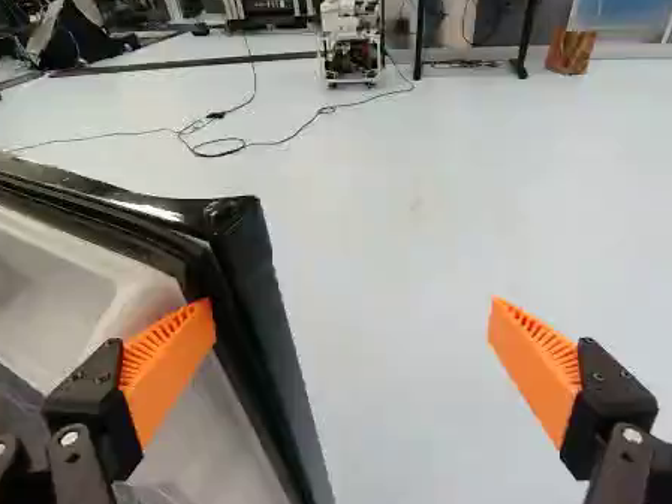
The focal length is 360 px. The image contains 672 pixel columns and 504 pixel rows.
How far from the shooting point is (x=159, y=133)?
96.50 inches

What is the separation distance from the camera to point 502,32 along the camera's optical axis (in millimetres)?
3043

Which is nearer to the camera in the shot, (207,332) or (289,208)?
(207,332)

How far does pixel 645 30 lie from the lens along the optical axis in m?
2.862

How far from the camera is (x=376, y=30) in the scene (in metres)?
2.717

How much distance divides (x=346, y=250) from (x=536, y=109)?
6.231ft

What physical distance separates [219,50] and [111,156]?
300.5cm

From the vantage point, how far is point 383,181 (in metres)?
1.780

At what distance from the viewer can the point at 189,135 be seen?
7.856 ft

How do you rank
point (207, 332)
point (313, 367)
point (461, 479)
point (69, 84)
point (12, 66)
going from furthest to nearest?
point (12, 66), point (69, 84), point (313, 367), point (461, 479), point (207, 332)

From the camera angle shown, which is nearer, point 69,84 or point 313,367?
point 313,367

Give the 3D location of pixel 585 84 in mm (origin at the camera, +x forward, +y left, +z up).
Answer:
(2644, -1989, 1331)

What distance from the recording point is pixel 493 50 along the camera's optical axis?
3166mm

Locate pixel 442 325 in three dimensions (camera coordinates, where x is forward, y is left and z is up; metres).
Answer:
(1.117, -0.332, -0.227)

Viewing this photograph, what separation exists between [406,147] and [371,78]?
46.22 inches

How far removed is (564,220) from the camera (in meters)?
1.445

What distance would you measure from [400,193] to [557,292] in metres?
0.796

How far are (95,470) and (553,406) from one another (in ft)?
0.471

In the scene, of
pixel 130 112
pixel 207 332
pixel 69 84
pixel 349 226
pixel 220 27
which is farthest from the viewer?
pixel 220 27

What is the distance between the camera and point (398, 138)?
215.0 cm

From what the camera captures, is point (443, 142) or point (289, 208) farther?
point (443, 142)

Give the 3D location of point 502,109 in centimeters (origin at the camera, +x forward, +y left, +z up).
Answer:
(237.8, -116.3, 99.3)

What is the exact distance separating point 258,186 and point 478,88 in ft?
6.696
